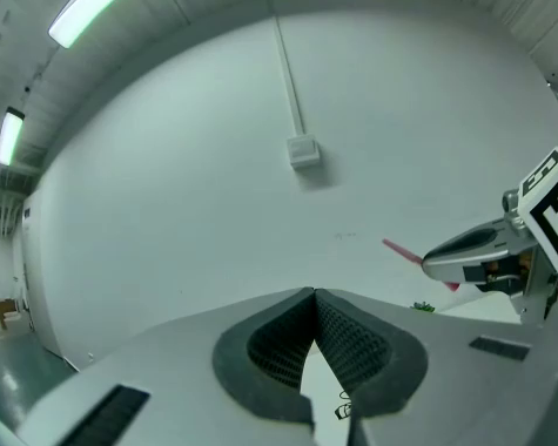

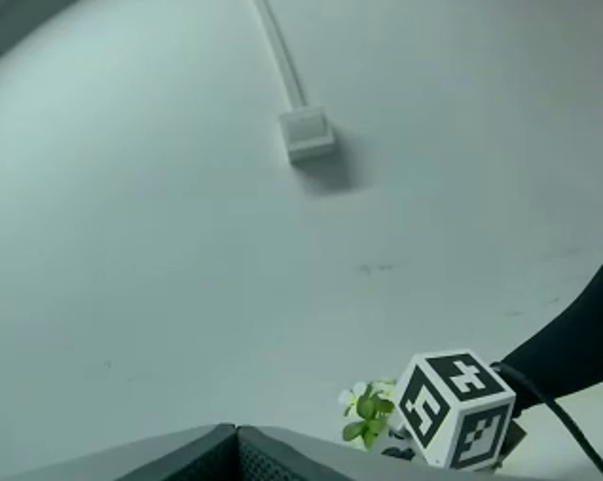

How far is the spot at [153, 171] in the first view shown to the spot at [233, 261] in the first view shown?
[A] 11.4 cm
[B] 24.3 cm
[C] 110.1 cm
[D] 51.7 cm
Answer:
[D]
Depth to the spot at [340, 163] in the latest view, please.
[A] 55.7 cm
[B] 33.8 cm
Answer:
[A]
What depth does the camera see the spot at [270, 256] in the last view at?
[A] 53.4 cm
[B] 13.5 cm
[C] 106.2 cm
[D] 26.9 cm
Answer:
[A]
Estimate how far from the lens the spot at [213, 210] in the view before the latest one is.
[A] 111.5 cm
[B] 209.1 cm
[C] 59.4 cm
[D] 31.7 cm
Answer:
[C]
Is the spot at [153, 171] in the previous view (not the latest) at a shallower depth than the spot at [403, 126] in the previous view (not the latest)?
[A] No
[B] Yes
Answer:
[A]
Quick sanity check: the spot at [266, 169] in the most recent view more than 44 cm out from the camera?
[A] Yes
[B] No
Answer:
[A]
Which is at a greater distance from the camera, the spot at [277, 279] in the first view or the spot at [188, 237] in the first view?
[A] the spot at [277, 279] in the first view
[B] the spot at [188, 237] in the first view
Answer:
[B]
